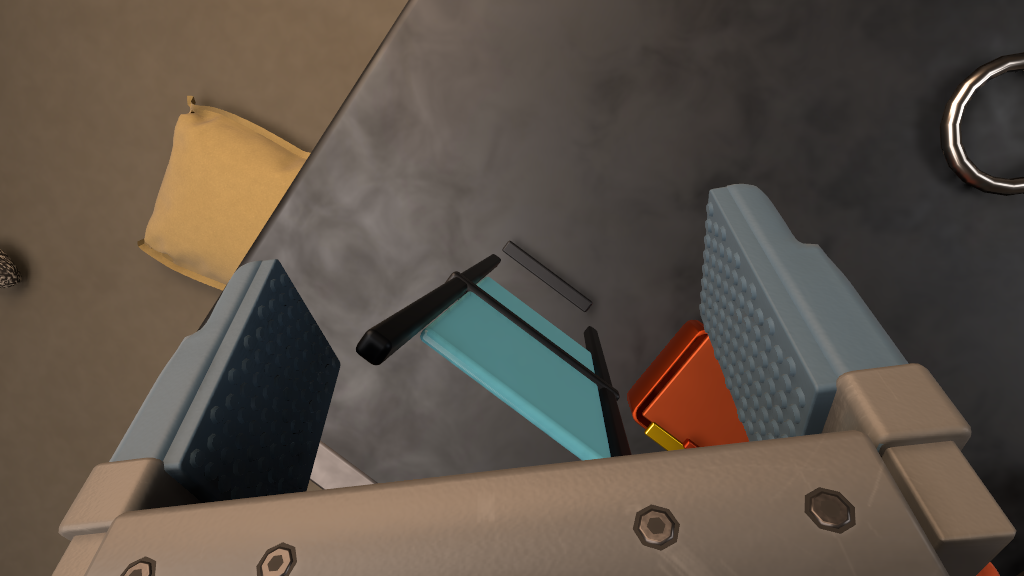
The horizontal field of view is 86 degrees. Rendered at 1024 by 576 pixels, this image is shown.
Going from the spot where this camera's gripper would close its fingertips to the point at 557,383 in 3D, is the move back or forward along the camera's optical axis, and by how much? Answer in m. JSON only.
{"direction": "forward", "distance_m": 0.079}

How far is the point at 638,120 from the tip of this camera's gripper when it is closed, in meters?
0.397

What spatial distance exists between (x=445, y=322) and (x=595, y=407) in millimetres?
72

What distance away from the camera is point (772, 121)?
472 millimetres

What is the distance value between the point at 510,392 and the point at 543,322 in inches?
4.94

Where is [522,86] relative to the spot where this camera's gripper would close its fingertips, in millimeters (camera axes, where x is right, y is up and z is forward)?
(12, 179, 356)

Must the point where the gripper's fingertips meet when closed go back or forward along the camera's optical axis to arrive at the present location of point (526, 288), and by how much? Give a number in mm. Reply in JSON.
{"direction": "forward", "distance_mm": 381}

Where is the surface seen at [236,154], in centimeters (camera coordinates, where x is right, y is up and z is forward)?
(-61.6, 29.9, 122.7)

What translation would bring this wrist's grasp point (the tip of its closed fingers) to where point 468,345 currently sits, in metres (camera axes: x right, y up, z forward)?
(-0.012, -0.019, 0.050)

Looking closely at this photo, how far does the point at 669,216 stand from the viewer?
1.611 feet

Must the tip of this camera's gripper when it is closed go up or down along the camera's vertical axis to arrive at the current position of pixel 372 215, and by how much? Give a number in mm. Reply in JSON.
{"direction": "up", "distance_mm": 68}

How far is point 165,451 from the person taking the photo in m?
0.087

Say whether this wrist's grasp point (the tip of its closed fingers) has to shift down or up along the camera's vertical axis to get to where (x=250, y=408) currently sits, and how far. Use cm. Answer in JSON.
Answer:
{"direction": "down", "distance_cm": 2.3}

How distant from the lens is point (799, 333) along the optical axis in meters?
0.083

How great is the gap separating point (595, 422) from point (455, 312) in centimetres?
6.5

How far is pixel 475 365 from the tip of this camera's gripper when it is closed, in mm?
47

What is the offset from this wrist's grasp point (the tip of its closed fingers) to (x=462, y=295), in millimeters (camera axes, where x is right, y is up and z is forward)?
(-20, -4, 119)

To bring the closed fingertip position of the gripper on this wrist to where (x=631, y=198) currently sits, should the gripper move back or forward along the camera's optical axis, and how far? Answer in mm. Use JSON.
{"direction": "forward", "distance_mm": 361}

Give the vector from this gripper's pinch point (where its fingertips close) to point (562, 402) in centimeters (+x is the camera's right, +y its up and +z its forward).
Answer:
(2.1, -4.1, 6.3)

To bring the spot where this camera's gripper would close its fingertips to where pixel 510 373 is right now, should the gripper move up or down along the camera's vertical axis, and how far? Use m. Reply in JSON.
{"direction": "down", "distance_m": 0.029}
